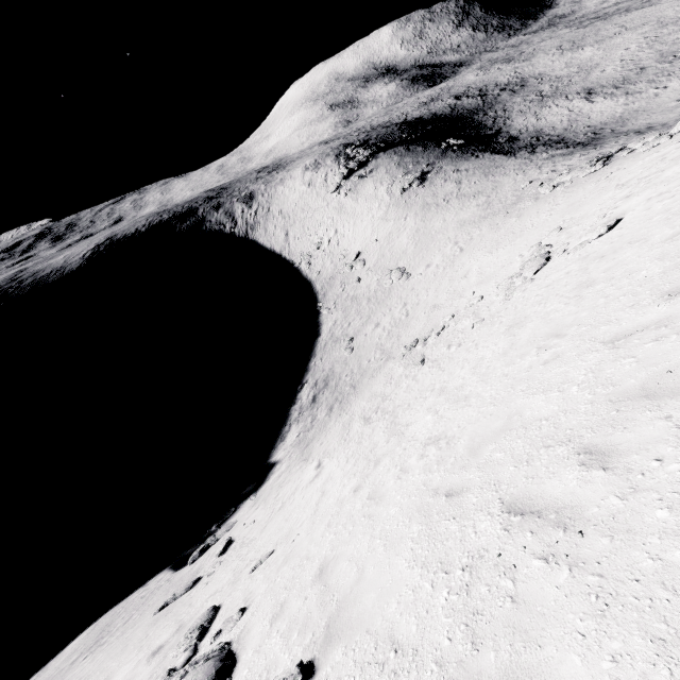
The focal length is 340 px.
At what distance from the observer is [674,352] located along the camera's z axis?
15.7 ft

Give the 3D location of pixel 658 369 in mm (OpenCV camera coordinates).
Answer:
(4431, 407, 4734)

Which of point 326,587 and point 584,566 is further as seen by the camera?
point 326,587

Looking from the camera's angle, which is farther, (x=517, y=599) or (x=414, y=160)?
(x=414, y=160)

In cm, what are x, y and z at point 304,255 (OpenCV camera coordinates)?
(-570, -1352, 5441)

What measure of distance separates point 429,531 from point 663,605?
138 inches

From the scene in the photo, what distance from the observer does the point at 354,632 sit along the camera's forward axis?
4.78 metres

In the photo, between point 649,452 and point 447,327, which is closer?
point 649,452

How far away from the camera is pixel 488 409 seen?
8305 millimetres

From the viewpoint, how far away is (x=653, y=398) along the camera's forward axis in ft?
14.1

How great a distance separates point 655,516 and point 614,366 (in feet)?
11.1

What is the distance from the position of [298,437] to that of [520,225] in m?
23.0

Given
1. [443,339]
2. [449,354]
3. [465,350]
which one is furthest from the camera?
[443,339]

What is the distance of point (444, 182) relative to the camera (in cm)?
4503

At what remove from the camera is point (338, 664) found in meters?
4.41

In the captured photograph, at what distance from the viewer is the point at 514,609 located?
3277mm

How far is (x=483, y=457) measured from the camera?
21.0 feet

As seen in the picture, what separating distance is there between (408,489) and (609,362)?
473 cm

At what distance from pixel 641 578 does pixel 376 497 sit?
6757 millimetres

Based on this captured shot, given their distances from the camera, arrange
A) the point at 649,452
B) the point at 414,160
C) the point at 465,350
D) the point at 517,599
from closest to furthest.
the point at 517,599 → the point at 649,452 → the point at 465,350 → the point at 414,160

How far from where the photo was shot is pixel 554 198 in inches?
989

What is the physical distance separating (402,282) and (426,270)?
2953 mm

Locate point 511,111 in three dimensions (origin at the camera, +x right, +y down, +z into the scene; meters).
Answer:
(29.89, -39.88, 59.22)
